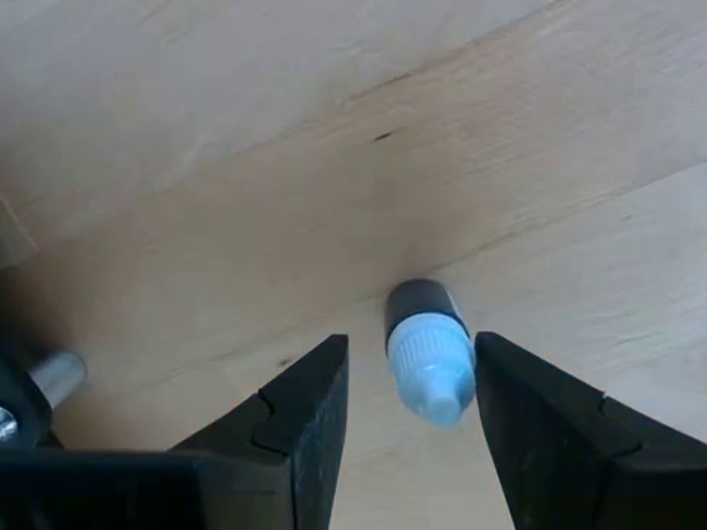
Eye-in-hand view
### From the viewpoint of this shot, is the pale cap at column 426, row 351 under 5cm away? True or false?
False

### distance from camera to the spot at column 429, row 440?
Around 14.2cm

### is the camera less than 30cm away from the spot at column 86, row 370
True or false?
True

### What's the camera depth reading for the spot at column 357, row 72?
Around 11.3cm

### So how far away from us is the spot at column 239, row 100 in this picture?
Around 11.4cm

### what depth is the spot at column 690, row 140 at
Around 12.2cm

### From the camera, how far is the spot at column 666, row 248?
Around 13.0cm

